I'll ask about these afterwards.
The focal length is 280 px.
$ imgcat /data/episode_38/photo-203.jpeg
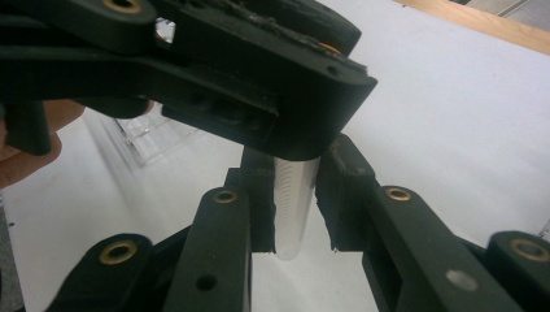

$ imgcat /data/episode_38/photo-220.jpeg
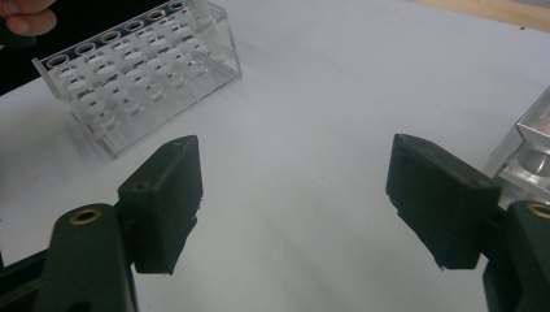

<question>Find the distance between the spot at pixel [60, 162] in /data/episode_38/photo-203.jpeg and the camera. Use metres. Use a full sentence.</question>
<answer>The depth of the spot at pixel [60, 162] in /data/episode_38/photo-203.jpeg is 0.240 metres.</answer>
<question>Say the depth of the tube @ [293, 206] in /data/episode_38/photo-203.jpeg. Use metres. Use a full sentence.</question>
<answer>The tube @ [293, 206] in /data/episode_38/photo-203.jpeg appears at a camera distance of 0.099 metres.</answer>
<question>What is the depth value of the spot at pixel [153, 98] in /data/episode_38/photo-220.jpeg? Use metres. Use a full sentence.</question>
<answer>The spot at pixel [153, 98] in /data/episode_38/photo-220.jpeg is at a depth of 0.256 metres.</answer>
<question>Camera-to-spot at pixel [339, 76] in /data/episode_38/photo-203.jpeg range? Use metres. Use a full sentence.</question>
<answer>Measured from the camera, the spot at pixel [339, 76] in /data/episode_38/photo-203.jpeg is 0.072 metres away.</answer>
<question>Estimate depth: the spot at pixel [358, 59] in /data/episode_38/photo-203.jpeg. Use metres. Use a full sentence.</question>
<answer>The camera's distance to the spot at pixel [358, 59] in /data/episode_38/photo-203.jpeg comes out to 0.313 metres.</answer>
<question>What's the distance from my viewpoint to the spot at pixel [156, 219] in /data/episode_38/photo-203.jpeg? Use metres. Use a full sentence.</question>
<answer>Looking through the camera, the spot at pixel [156, 219] in /data/episode_38/photo-203.jpeg is about 0.203 metres away.</answer>
